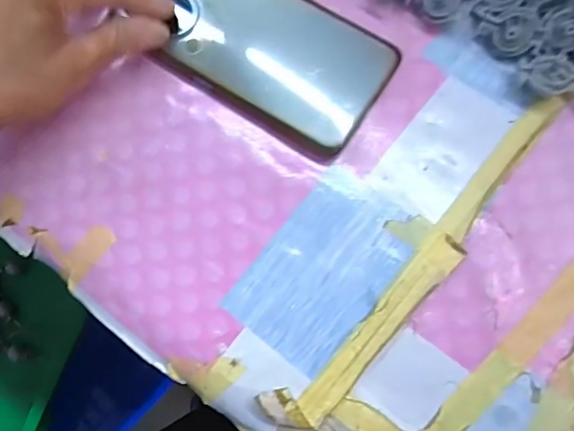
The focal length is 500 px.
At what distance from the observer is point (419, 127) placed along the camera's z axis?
320 millimetres

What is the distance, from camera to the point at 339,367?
0.925ft

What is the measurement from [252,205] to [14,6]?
0.522ft

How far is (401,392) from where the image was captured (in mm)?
281

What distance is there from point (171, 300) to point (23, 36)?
0.157 m

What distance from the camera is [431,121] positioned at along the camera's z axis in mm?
321

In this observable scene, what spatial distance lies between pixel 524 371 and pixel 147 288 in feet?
0.697

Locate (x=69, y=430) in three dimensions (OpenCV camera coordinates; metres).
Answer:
(-0.308, 0.304, 0.645)

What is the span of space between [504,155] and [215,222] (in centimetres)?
16.8

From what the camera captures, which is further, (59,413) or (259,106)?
(59,413)

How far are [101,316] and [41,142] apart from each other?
11.6cm

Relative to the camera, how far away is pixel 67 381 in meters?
0.656

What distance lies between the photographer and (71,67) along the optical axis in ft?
0.839

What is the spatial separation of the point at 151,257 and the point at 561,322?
0.753ft

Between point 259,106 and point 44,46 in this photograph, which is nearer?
point 44,46

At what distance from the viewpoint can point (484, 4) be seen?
1.082 ft

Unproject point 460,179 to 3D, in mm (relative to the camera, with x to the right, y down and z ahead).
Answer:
(96, -19, 313)

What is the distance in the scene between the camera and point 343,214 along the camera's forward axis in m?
0.305

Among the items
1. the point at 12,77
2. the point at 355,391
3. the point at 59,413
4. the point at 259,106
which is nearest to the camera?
the point at 12,77

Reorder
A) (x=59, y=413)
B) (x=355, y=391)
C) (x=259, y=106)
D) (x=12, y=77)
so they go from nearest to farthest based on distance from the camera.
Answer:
(x=12, y=77) < (x=355, y=391) < (x=259, y=106) < (x=59, y=413)

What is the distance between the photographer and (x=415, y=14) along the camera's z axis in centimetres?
33.5

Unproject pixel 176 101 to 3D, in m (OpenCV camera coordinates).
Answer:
(-0.070, -0.070, 0.311)

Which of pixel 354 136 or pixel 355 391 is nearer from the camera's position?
pixel 355 391
